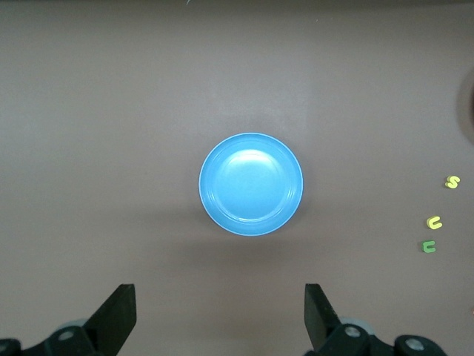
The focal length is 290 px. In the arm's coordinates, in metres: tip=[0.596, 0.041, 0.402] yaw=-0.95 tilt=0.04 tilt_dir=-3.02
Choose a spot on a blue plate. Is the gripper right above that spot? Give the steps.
Blue plate: at (250, 178)
Spot straight below the gripper: (238, 187)
Error right in the picture ≈ 0.025 m
Error up in the picture ≈ 0.018 m
Picture right, in the arm's axes = (cos(yaw), sin(yaw)) = (cos(-0.95), sin(-0.95)) = (0.582, -0.813)
Picture up, in the arm's axes = (-sin(yaw), cos(yaw)) = (0.813, 0.582)
Move = error right × picture right + error up × picture up = 0.025 × (0.582, -0.813) + 0.018 × (0.813, 0.582) = (0.029, -0.010) m
Target = tip + move = (0.596, 0.041) + (0.029, -0.010) = (0.625, 0.031) m
Distance to move = √(0.029² + (-0.010)²) = 0.031 m
Lined up (within 0.02 m)? 0.031 ≥ 0.02, so no
